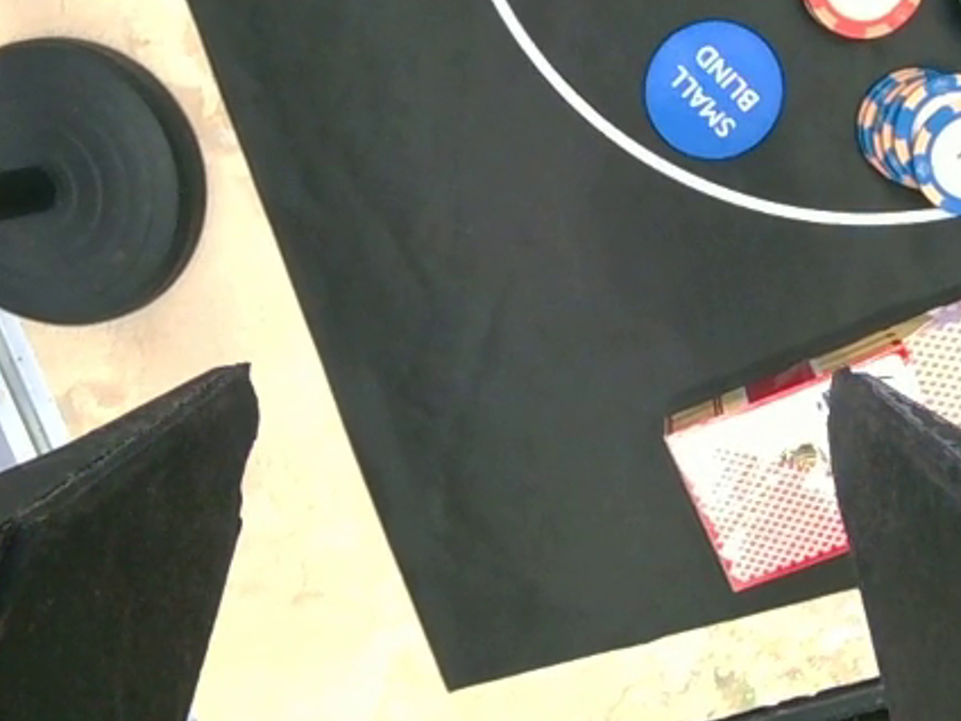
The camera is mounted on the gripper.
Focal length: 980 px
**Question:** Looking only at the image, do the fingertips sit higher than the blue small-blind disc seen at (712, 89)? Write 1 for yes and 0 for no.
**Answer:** 0

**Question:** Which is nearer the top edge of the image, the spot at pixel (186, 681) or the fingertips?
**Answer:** the fingertips

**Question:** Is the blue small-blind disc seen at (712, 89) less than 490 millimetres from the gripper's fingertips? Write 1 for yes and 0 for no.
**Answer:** 1

